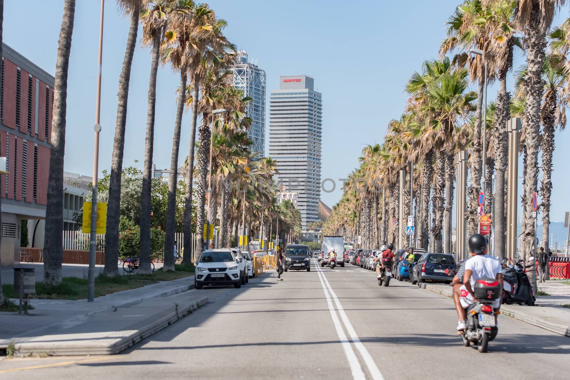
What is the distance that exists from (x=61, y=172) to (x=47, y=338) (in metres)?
9.84

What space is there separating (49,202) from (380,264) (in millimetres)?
14896

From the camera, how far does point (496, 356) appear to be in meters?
10.5

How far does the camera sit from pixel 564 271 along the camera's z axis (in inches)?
1678

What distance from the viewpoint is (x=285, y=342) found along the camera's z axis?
11.9 m

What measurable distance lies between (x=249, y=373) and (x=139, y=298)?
12588mm

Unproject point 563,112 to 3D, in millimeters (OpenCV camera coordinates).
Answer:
(15095, -4207, 37861)

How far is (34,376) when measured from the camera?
880 cm

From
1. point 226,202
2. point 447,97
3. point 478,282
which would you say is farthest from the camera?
point 226,202

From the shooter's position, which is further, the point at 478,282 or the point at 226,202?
the point at 226,202

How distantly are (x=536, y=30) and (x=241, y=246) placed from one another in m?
42.3

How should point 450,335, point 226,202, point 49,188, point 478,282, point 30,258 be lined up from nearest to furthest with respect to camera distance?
1. point 478,282
2. point 450,335
3. point 49,188
4. point 30,258
5. point 226,202

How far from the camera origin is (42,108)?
47.1 m

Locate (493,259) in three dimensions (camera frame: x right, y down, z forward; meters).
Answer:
(3.20, 1.06, 10.78)

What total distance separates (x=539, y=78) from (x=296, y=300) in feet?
38.9

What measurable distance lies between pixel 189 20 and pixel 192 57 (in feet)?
8.48

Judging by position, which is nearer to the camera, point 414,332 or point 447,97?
point 414,332

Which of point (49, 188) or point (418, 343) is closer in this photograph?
point (418, 343)

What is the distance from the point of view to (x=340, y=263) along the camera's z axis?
69086 millimetres

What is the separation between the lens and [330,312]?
17691 mm

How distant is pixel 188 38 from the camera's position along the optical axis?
36.6 meters

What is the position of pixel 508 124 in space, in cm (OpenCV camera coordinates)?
(910, -268, 2844)

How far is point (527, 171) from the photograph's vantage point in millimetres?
26352
